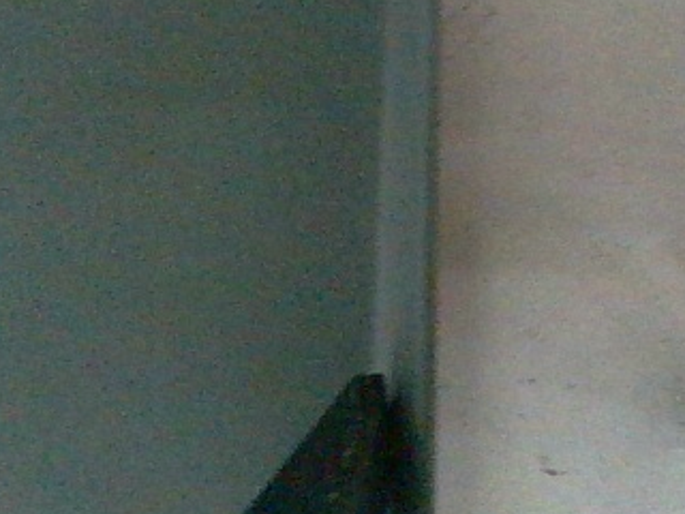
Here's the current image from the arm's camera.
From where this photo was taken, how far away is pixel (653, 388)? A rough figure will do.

approximately 10 cm

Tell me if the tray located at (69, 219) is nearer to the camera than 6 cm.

no

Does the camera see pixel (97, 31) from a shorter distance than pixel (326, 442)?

no

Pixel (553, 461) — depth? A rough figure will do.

approximately 10 cm

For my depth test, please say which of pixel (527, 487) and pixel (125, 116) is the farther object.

pixel (125, 116)

